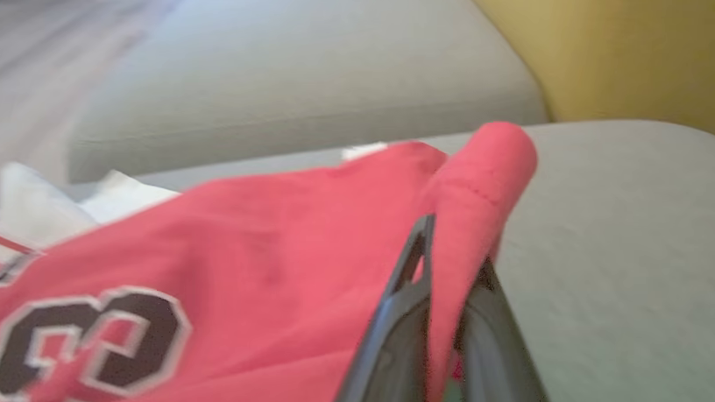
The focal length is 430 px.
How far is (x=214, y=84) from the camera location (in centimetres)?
51.5

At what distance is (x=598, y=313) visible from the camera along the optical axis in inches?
7.42

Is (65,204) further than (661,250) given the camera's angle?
Yes

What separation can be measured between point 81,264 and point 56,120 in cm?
136.7

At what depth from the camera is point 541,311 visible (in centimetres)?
19.4

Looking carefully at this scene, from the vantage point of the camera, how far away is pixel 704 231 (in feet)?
0.725

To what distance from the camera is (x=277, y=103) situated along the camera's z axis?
19.28 inches

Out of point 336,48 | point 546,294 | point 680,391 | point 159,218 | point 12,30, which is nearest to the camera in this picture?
point 680,391

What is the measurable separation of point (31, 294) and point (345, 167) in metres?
0.167

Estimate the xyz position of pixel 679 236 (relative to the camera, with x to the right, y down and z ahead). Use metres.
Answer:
(0.184, 0.021, 0.220)

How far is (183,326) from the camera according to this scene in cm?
20.1

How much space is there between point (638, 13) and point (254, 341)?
0.436m

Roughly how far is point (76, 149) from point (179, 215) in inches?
13.44

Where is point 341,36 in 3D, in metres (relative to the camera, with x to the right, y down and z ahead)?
(-0.020, -0.216, 0.574)

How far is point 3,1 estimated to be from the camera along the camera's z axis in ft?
8.799

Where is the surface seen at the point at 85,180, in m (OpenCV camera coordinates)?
(-0.282, -0.022, 0.506)

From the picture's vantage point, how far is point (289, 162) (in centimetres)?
34.9

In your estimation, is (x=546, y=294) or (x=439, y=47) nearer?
(x=546, y=294)

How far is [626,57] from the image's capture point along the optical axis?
0.402 m

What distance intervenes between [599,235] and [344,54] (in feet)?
1.283

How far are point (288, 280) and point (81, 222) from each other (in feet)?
0.430

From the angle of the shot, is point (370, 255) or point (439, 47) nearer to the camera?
point (370, 255)

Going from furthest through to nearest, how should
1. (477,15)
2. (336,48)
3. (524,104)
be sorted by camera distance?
(477,15)
(336,48)
(524,104)
